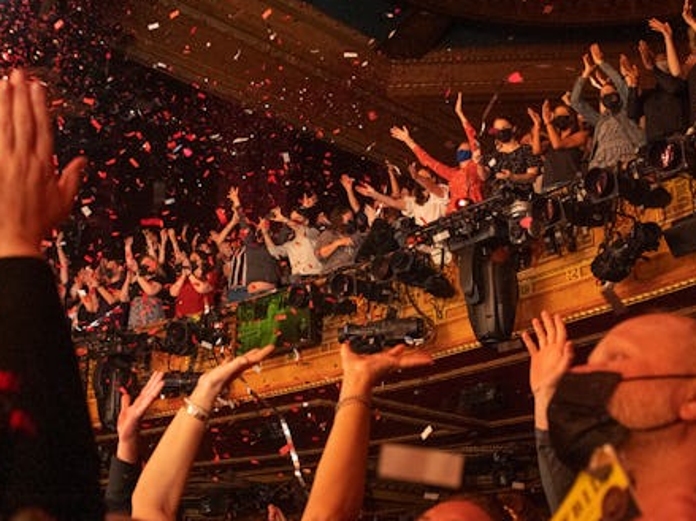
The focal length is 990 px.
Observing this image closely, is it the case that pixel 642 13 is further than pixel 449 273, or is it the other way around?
pixel 642 13

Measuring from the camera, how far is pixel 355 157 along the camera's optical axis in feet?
38.4

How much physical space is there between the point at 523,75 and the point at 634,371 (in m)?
10.3

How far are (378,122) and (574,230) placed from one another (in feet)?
20.2

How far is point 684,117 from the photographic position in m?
5.26

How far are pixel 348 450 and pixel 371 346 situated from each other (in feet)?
14.3

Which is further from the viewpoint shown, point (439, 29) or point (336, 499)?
point (439, 29)

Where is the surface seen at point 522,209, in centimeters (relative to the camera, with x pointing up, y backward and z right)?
(28, -544, 96)

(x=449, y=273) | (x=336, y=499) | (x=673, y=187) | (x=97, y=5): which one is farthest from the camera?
(x=97, y=5)

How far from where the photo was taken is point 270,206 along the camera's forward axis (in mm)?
10551

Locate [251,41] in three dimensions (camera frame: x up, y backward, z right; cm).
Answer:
(238, -1073, -105)

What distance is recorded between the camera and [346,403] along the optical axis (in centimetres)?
191

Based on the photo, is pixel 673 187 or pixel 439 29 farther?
pixel 439 29

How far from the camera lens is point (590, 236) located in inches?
225

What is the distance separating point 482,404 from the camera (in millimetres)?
6707

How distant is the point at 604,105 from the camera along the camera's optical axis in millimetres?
5636

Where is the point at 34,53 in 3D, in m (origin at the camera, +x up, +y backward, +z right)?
(2.09, -9.94, -3.16)

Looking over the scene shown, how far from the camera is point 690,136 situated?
4.86 meters

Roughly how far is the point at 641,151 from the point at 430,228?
1.51m

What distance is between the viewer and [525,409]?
23.2 ft

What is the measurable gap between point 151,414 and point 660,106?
16.1 feet

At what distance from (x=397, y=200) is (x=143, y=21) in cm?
465

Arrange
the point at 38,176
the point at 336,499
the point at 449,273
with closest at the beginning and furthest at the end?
the point at 38,176
the point at 336,499
the point at 449,273
